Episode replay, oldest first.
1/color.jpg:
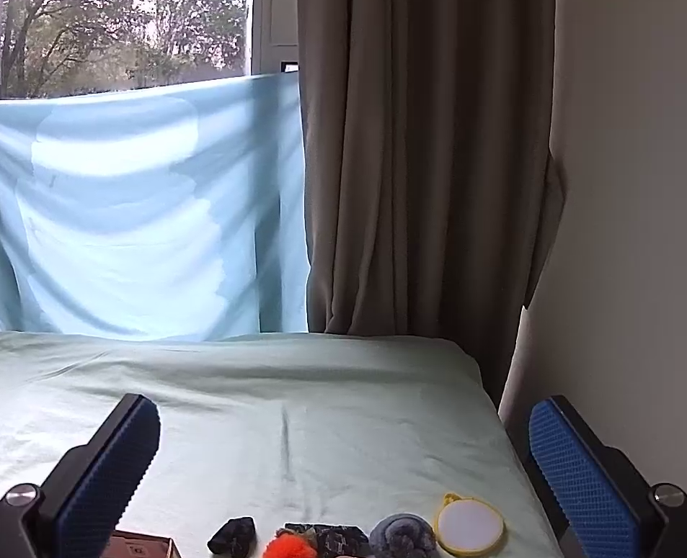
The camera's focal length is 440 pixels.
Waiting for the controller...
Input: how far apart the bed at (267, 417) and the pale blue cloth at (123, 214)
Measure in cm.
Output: 68.4cm
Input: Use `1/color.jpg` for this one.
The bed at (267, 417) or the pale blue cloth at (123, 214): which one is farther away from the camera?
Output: The pale blue cloth
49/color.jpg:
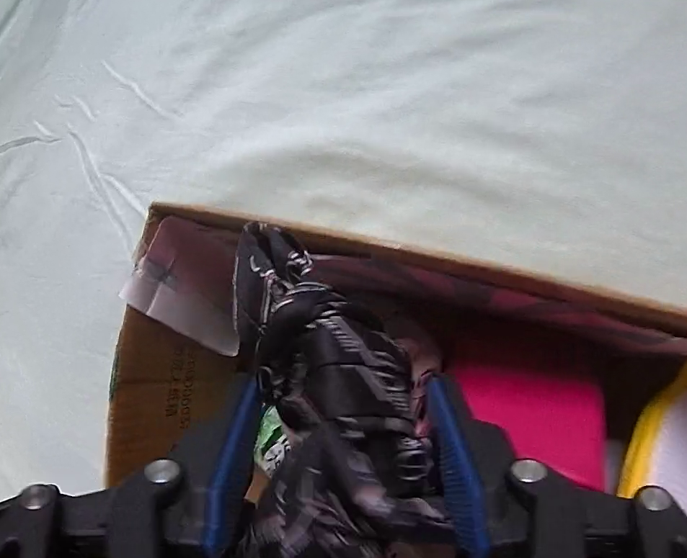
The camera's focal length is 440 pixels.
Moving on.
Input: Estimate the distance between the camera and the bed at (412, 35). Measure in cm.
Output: 25.6cm
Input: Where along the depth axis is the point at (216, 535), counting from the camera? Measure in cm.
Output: 6.8cm
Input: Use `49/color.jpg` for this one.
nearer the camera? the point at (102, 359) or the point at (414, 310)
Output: The point at (414, 310)
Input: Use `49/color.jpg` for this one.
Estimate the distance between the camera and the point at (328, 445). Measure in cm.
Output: 10.7cm
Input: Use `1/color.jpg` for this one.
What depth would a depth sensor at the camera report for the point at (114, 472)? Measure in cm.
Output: 8.3cm
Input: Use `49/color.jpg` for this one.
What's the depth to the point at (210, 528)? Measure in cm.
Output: 6.8cm
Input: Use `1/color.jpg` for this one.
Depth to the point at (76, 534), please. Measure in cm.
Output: 6.4cm
